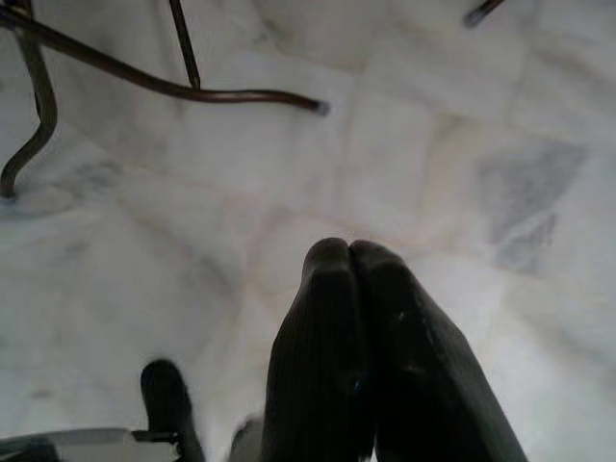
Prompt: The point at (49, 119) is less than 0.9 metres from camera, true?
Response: Yep

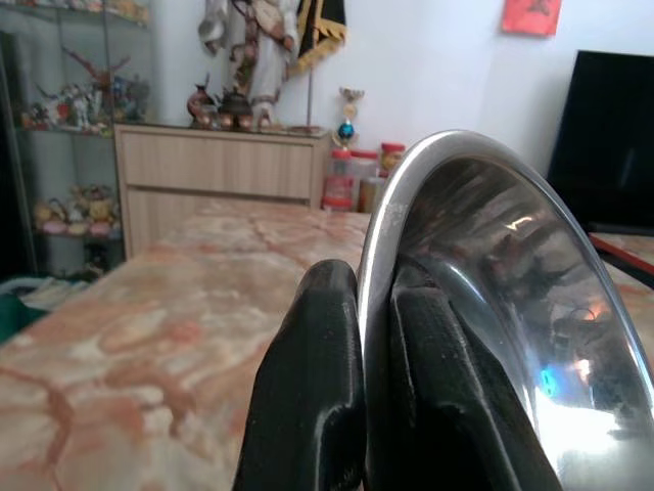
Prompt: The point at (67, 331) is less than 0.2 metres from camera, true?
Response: Nope

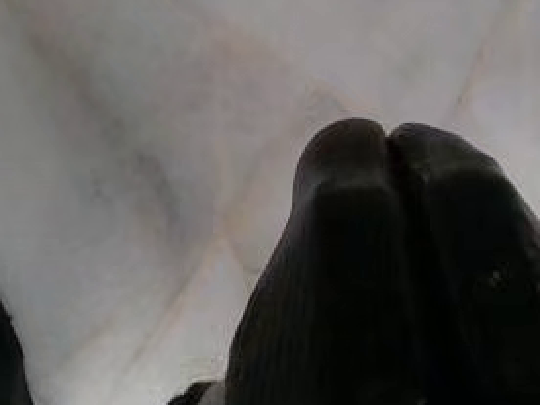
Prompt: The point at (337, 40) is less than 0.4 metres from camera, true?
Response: Nope

